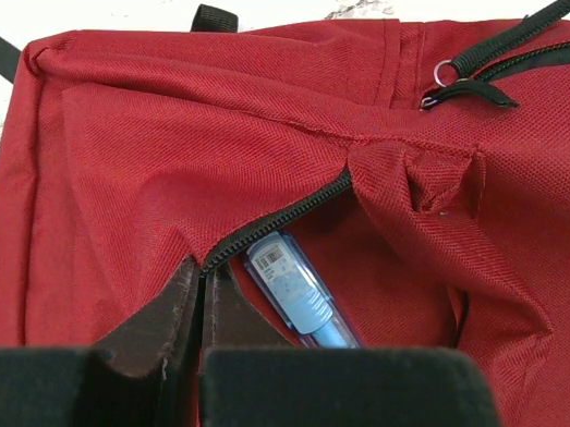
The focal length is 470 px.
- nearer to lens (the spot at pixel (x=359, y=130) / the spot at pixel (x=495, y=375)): spot at pixel (x=359, y=130)
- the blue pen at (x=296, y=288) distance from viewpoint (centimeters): 21.9
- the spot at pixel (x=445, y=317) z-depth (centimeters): 21.6
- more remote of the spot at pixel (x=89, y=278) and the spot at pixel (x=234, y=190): spot at pixel (x=89, y=278)
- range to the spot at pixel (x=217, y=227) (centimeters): 15.2
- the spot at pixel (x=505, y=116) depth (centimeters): 16.4
